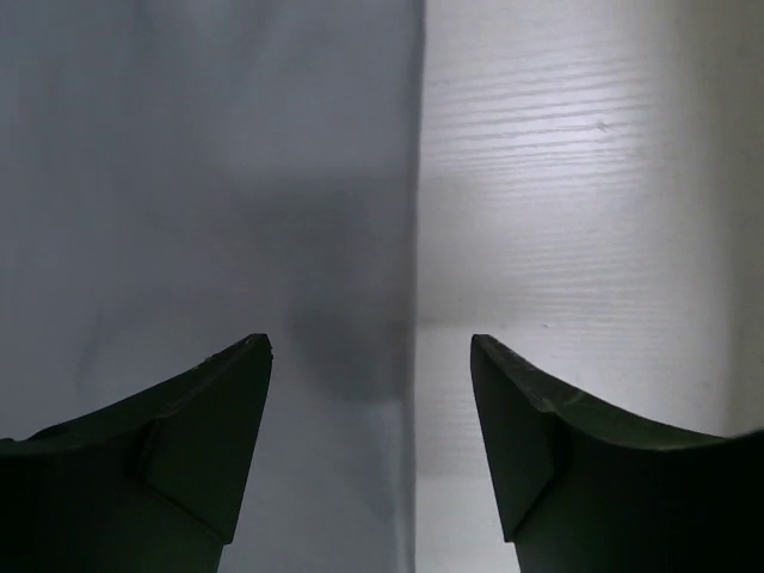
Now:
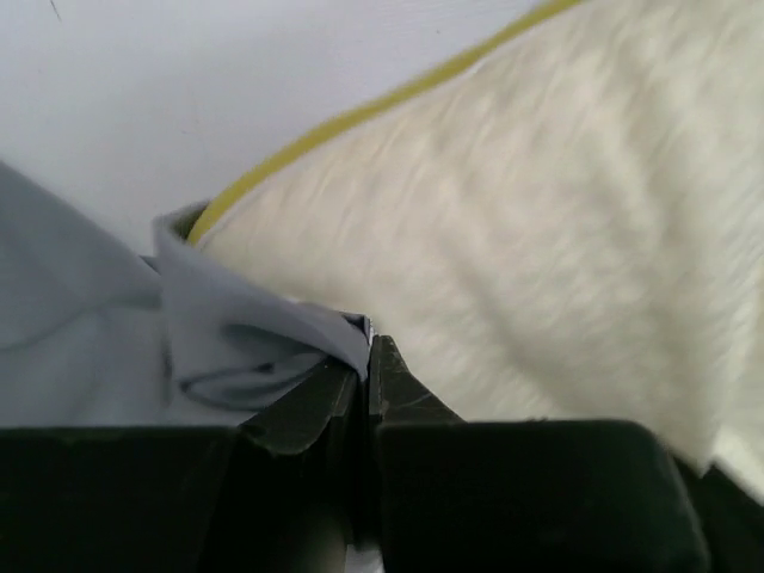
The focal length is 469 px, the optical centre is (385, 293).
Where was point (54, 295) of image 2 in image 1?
out of view
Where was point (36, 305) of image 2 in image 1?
out of view
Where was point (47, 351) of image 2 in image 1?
out of view
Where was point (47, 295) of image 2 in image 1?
out of view
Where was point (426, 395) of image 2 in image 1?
on the gripper
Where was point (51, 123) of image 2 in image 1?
out of view
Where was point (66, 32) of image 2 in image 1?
out of view
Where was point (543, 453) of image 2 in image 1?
on the gripper
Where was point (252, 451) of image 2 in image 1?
on the gripper
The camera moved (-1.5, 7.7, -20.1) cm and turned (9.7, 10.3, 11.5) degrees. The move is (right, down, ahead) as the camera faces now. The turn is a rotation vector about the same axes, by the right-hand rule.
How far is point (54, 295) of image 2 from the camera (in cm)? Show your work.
In image 1: out of view, so can't triangulate
Depth by eye ≈ 35.7 cm
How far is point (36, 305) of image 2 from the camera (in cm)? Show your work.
In image 1: out of view, so can't triangulate
Depth by eye ≈ 35.3 cm
